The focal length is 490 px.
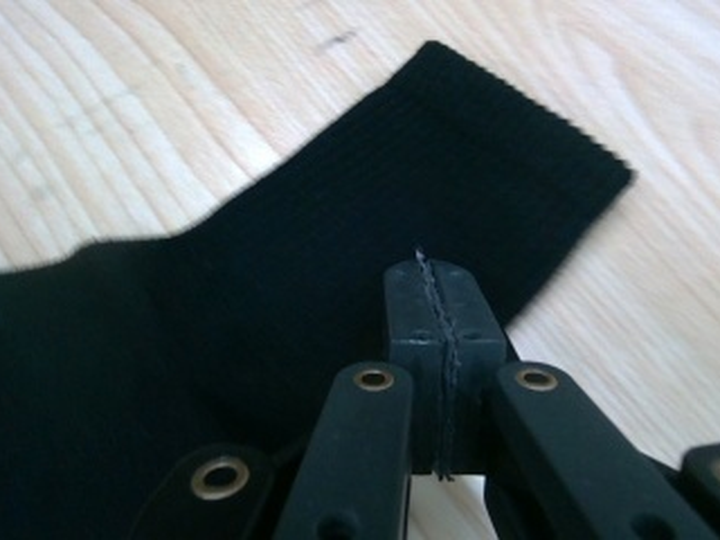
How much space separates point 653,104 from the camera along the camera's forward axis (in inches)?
5.59

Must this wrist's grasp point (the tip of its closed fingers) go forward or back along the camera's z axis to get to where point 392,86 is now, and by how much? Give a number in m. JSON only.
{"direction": "forward", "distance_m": 0.039}

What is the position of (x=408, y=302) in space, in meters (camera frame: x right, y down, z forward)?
(0.009, 0.006, 0.088)

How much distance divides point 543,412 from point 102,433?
0.077 m

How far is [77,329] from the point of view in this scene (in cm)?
9.9

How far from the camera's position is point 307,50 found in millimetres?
160

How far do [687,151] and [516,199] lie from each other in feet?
0.210

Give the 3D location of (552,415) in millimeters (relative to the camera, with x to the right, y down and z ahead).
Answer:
(25, 19, 61)

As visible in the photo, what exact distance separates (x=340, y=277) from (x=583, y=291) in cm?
6.2

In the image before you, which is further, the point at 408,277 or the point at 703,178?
the point at 703,178

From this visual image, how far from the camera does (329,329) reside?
97 mm

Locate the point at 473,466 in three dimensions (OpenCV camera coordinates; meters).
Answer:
(0.019, 0.033, 0.081)

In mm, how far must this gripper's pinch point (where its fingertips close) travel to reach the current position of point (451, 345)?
35

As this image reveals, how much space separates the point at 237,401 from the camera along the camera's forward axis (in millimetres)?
92

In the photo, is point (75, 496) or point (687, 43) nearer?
point (75, 496)

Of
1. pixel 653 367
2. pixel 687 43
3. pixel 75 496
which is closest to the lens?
pixel 75 496

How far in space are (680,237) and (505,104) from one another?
59mm

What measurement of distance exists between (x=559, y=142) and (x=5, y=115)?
164mm

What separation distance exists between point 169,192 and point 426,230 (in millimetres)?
75

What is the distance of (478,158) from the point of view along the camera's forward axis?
0.395ft

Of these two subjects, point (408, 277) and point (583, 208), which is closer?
point (408, 277)

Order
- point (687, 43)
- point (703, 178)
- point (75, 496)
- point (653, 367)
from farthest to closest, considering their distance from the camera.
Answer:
point (687, 43)
point (703, 178)
point (653, 367)
point (75, 496)

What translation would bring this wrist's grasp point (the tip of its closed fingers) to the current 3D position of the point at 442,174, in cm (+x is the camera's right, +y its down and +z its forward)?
(0.6, -3.0, 0.7)

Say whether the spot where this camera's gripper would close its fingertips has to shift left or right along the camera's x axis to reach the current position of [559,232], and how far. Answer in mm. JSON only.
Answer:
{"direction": "right", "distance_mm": 38}

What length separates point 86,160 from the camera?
0.145 m

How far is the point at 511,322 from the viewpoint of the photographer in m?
0.113

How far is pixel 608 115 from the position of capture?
141 mm
